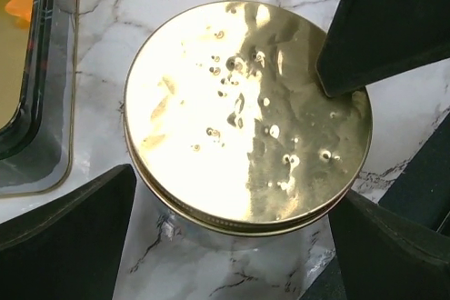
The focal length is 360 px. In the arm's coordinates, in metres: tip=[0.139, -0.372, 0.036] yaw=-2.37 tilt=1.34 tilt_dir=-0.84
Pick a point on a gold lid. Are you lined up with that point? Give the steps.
Gold lid: at (241, 107)
Where the gripper would land if lowered straight down: (228, 192)
Offset right in the image ~ -0.001 m
Offset up in the image ~ 0.013 m
Image right, in the arm's axes = (cos(yaw), sin(yaw)) = (cos(-2.37), sin(-2.37)) = (-0.717, -0.697)
Image up, in the arm's axes = (-sin(yaw), cos(yaw)) = (0.697, -0.717)
Move = offset right * image right + offset up * image up = -0.001 * (-0.717, -0.697) + 0.013 * (0.697, -0.717) = (0.010, -0.009) m
New position = tip + move = (0.139, -0.372) + (0.010, -0.009) = (0.149, -0.381) m
Distance to move = sqrt(0.010**2 + (-0.009)**2) = 0.013 m
Lined up (within 0.02 m)? 0.013 < 0.02, so yes
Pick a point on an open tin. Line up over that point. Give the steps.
Open tin: at (48, 89)
Where the gripper would land if lowered straight down: (228, 192)
Offset right in the image ~ -0.073 m
Offset up in the image ~ 0.033 m
Image right, in the arm's axes = (cos(yaw), sin(yaw)) = (cos(-2.37), sin(-2.37)) = (-0.717, -0.697)
Image up, in the arm's axes = (-sin(yaw), cos(yaw)) = (0.697, -0.717)
Move = offset right * image right + offset up * image up = -0.073 * (-0.717, -0.697) + 0.033 * (0.697, -0.717) = (0.075, 0.027) m
New position = tip + move = (0.139, -0.372) + (0.075, 0.027) = (0.214, -0.345) m
Distance to move = sqrt(0.075**2 + 0.027**2) = 0.080 m
Already lined up (within 0.02 m)? 0.080 >= 0.02, so no
